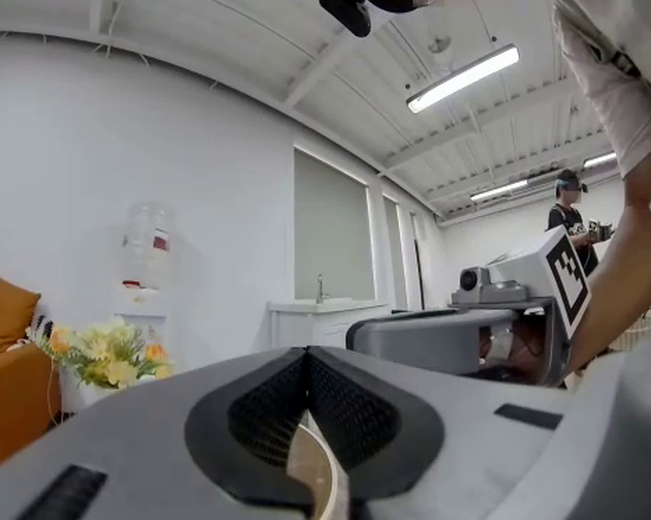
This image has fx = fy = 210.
Estimate the distance that separates point (156, 133) and point (377, 179).
1) 1.4 m
2) 3.1 m
3) 2.1 m
4) 0.9 m

2

Are the camera and point (463, 70) separated by more than 0.6 m?
1) Yes
2) No

1

Along the viewing direction, how far away is point (443, 248)?
1) 51.5 m
2) 5.1 m
3) 23.9 m
4) 11.0 m

2

What's the depth to point (156, 133)?
1) 0.6 m
2) 2.1 m
3) 4.1 m
4) 1.1 m

4

Point (463, 70) and point (229, 257): distance?
1) 0.6 m
2) 0.3 m
3) 2.5 m
4) 1.2 m

3

How far does point (377, 179) lie from the point of view of this shot?
1) 3.3 m
2) 24.2 m
3) 12.5 m
4) 6.4 m

1

How far off is point (351, 283) from whoever took this picture?
1) 14.5 m
2) 4.5 m
3) 2.5 m
4) 8.1 m

3

